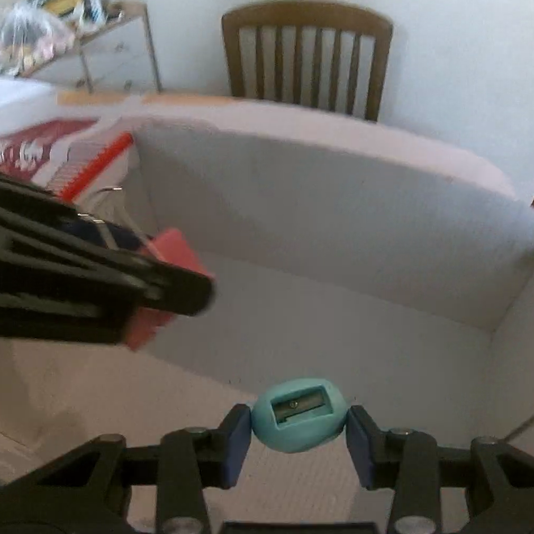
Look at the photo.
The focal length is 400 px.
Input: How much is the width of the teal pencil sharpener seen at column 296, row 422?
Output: Maybe 3.2 cm.
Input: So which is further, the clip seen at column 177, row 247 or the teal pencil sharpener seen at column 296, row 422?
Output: My answer is the clip.
